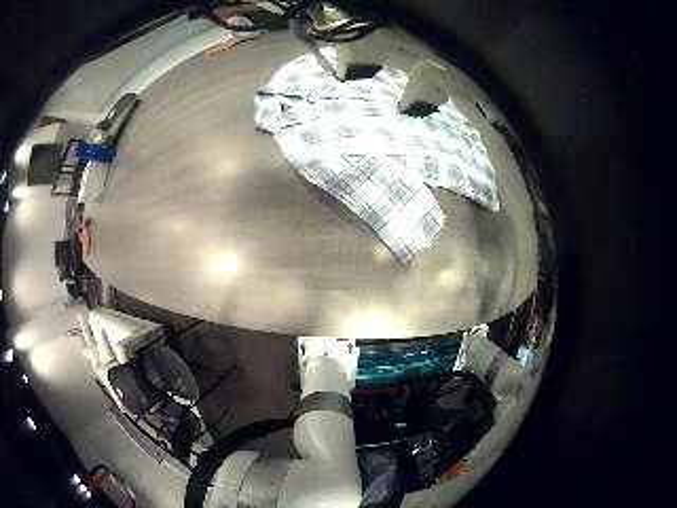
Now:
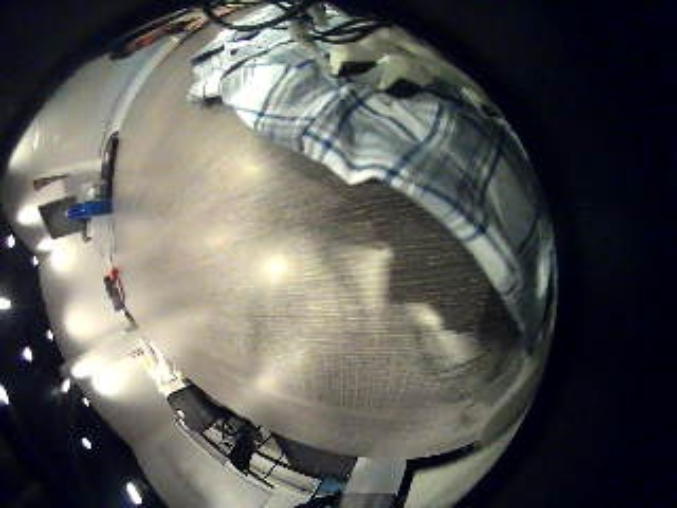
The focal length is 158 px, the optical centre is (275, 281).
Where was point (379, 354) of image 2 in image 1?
[308, 231]
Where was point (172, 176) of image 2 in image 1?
[226, 153]
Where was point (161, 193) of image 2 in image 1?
[212, 158]
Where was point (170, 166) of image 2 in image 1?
[225, 147]
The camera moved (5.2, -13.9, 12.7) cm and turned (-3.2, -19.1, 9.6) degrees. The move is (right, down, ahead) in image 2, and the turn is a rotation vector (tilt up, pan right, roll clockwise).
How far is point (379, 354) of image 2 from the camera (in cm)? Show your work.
In image 1: (308, 231)
Lens distortion: too large to triangulate
Depth: about 6.9 cm
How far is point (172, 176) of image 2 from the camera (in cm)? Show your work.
In image 1: (226, 153)
Lens distortion: too large to triangulate
Depth: about 12.2 cm
